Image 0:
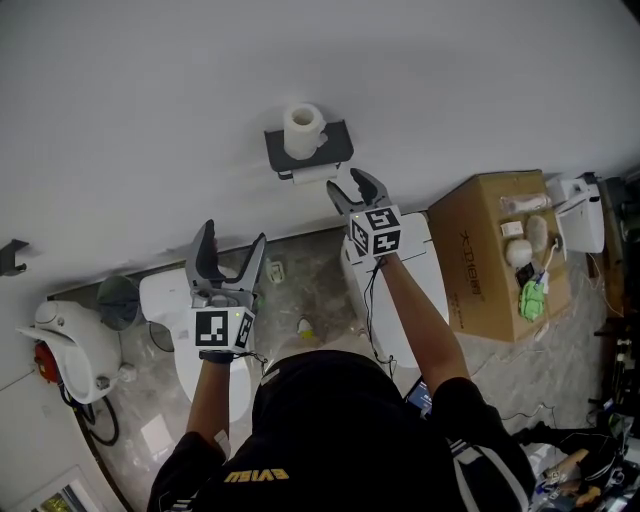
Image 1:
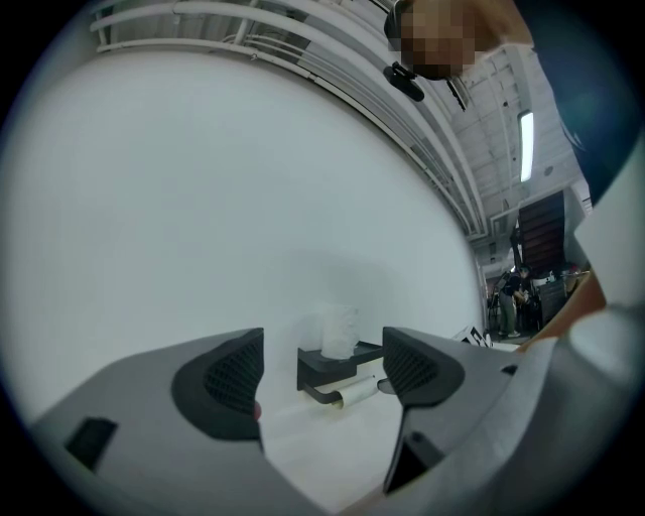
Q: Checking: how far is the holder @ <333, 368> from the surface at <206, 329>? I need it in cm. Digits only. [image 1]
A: 22
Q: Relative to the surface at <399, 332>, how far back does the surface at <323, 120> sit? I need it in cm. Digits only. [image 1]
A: 53
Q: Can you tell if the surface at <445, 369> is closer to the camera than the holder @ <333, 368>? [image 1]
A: yes
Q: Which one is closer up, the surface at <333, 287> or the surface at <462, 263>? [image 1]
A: surface at <333, 287>
